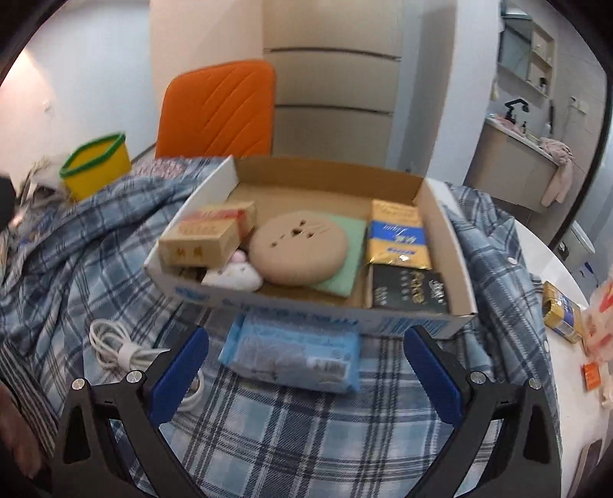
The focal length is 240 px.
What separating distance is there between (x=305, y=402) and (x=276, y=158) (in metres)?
0.250

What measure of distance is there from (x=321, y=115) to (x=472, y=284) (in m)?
0.871

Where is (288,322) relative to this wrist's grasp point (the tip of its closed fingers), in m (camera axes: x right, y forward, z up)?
(-0.012, 0.014, -0.003)

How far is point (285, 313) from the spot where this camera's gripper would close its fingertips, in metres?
0.023

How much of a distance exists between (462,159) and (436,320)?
1169mm

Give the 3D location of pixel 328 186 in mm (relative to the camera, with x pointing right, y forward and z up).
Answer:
(27, 275, 87)

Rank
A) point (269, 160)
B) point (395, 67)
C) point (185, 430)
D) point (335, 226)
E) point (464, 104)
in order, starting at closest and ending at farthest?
point (185, 430) → point (335, 226) → point (269, 160) → point (395, 67) → point (464, 104)

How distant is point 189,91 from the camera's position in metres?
0.391

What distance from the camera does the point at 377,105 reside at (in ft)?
2.451

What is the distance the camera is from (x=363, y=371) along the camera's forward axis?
14.3 cm

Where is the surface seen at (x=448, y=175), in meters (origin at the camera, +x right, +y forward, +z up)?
(0.729, 0.990, 0.425)

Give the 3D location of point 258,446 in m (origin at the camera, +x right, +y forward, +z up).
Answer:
(-0.029, 0.106, -0.114)

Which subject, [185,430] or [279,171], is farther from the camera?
[279,171]

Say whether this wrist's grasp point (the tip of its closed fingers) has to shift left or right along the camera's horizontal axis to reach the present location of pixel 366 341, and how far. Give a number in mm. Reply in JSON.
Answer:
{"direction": "right", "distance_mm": 42}

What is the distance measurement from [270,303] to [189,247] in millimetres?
72

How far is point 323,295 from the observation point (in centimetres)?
17.9

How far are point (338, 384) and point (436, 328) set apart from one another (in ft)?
0.258

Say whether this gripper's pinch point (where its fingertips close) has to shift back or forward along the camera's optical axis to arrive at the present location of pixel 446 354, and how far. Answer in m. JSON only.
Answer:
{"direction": "back", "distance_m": 0.053}

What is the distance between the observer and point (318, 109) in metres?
0.792

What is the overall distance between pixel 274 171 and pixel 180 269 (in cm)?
16.7

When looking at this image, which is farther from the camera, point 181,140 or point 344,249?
point 181,140

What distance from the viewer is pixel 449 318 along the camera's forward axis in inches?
5.04

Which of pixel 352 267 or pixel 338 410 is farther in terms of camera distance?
pixel 352 267

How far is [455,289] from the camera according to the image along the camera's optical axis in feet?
0.503

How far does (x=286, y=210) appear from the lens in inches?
9.89

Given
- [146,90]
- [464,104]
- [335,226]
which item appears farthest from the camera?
[146,90]

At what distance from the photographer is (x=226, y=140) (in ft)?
1.392
